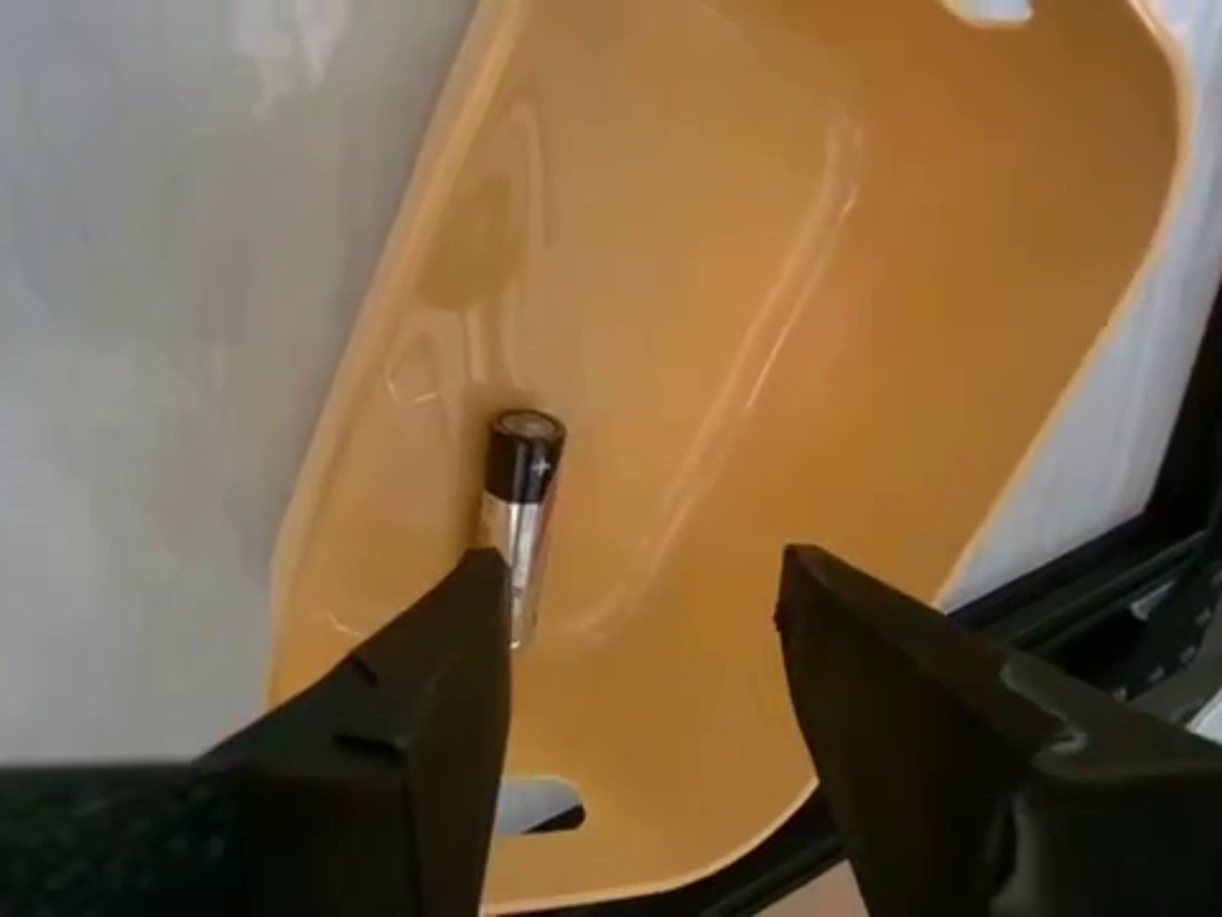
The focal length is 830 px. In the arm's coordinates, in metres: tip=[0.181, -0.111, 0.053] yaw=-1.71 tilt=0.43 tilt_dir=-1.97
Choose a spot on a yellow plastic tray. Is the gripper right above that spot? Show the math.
Yellow plastic tray: pixel (833, 284)
Going straight down, the gripper lands at: (521, 446)
Offset right in the image: about 0.073 m
Offset up in the image: about 0.020 m
Image right, in the arm's axes = (cos(yaw), sin(yaw)) = (cos(-1.71), sin(-1.71)) = (-0.139, -0.990)
Image up, in the arm's axes = (-sin(yaw), cos(yaw)) = (0.990, -0.139)
Move = offset right * image right + offset up * image up = 0.073 * (-0.139, -0.990) + 0.020 * (0.990, -0.139) = (0.010, -0.075) m
Target = tip + move = (0.181, -0.111) + (0.010, -0.075) = (0.191, -0.186) m
Distance to move = sqrt(0.010^2 + (-0.075)^2) = 0.076 m
Lined up (within 0.02 m)? 0.076 >= 0.02, so no
